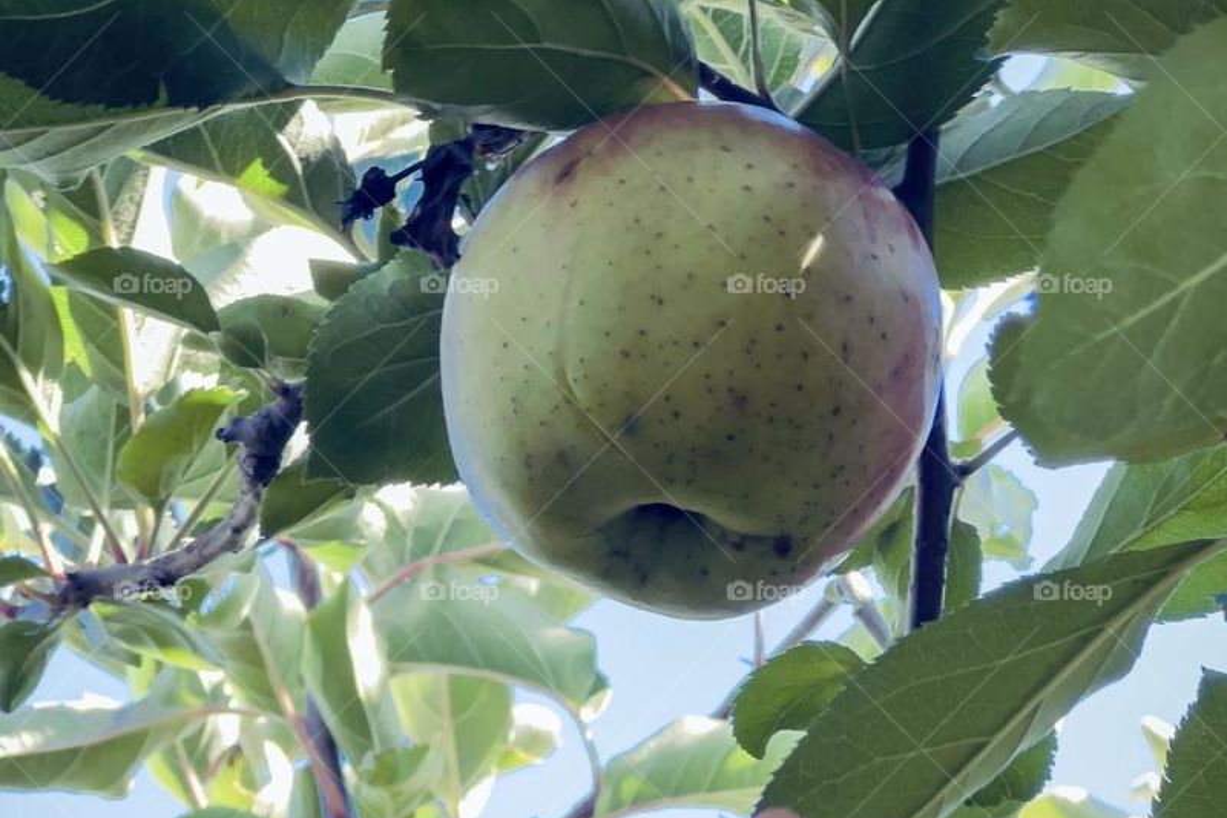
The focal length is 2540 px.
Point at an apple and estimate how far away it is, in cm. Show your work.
Position in the image: (690, 355)
Opposite edges: (552, 567), (828, 143)
Apparent size = √((828 − 552)² + (567 − 143)²) = 506 px
True size ≈ 8.0 cm
Distance from the camera = focal length × true size / apparent size = 2540 × 8.0 / 506 = 40.2 cm
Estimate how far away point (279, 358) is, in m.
0.526
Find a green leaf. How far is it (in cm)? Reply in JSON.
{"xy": [963, 709], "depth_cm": 40.0}
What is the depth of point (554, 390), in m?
0.402
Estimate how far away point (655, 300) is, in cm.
39.2
